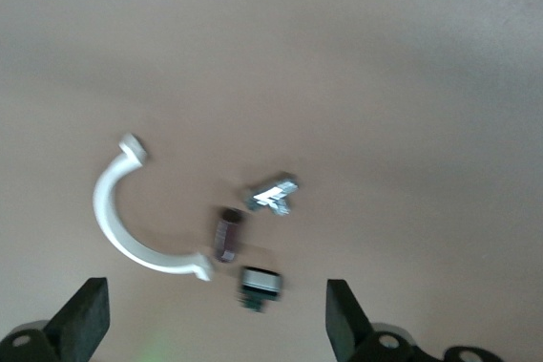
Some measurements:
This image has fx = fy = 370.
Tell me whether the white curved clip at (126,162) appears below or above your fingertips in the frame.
Above.

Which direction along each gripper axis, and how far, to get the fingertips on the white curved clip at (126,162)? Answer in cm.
11.6 cm to the left / 3.7 cm up / 24.6 cm forward.

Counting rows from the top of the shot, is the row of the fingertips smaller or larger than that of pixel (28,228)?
Larger.

